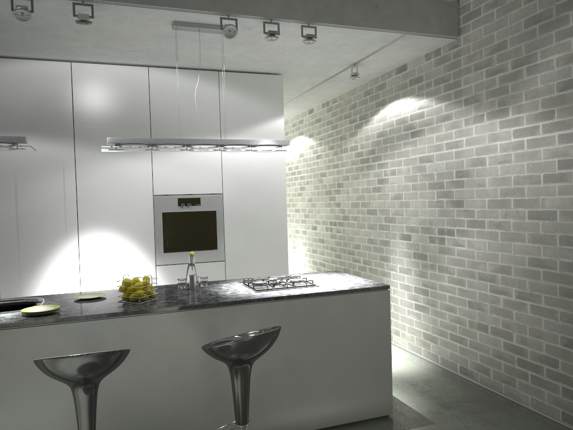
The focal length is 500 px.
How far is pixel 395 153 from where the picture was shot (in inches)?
210

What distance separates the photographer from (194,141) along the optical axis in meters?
3.79

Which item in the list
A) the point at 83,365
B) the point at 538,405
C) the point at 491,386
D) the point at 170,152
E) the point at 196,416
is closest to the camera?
the point at 83,365

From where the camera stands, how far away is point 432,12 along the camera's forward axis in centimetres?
422

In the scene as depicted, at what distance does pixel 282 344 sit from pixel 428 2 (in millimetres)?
3061

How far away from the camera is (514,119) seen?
378cm

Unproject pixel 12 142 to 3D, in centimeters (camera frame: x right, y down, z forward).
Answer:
(-188, -50, 340)

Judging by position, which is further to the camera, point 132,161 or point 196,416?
point 132,161

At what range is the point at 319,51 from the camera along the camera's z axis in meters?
4.61

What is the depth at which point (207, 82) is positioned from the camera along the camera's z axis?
16.7 ft

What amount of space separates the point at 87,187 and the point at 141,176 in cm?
51

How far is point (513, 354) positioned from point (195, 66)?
3890mm

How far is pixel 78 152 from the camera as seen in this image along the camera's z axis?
4.67 m

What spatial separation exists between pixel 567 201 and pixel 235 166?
3.07m

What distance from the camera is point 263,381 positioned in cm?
333

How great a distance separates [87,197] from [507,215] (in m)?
3.72

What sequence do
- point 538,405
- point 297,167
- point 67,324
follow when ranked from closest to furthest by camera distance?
1. point 67,324
2. point 538,405
3. point 297,167

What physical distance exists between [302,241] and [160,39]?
4.48 metres

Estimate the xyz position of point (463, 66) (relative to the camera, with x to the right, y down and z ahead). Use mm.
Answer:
(1526, -1284, 4289)

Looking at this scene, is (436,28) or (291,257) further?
(291,257)

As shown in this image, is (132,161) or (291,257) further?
(291,257)

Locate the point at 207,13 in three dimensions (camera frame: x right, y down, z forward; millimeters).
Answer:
(-571, -1461, 3603)

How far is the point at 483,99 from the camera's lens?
13.4 ft
